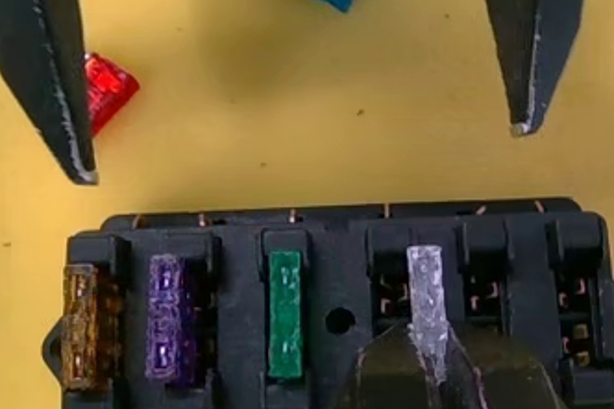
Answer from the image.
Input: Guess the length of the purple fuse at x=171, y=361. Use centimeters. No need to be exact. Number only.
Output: 2
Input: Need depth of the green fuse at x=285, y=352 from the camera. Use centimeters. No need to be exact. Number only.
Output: 11
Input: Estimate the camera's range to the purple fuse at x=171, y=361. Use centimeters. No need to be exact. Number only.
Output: 11
